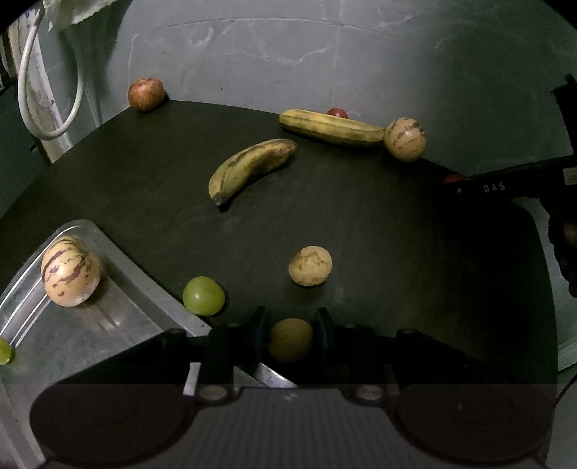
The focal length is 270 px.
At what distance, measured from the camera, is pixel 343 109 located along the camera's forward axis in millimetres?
313

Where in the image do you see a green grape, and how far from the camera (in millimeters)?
(203, 295), 157 millimeters

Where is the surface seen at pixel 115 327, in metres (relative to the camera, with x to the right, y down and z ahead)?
(-0.129, 0.057, 0.158)

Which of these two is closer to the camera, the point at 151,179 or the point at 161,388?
the point at 161,388

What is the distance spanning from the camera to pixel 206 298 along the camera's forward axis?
15.8 cm

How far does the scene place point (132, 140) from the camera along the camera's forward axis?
0.306 m

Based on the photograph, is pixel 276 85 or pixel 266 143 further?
pixel 276 85

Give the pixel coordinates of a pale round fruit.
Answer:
(309,265)

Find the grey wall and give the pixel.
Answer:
(288,54)

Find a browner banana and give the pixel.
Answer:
[252, 167]

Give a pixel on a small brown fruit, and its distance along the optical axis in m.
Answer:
(290, 339), 0.143 m

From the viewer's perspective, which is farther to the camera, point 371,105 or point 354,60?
point 371,105

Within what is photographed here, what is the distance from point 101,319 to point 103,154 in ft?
0.828

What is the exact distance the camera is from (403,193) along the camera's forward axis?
0.261 meters

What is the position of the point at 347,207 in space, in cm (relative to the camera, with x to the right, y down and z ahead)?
(5.1, -3.8, 24.2)

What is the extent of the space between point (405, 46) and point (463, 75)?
7.5 centimetres

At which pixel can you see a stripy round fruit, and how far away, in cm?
[70,271], 13.5 cm

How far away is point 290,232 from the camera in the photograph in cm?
22.0

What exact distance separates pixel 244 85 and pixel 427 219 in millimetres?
306

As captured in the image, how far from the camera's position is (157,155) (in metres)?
0.282

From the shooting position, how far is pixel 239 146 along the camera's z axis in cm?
29.4

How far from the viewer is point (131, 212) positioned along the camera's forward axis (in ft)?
0.741

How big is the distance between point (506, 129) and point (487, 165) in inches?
2.37
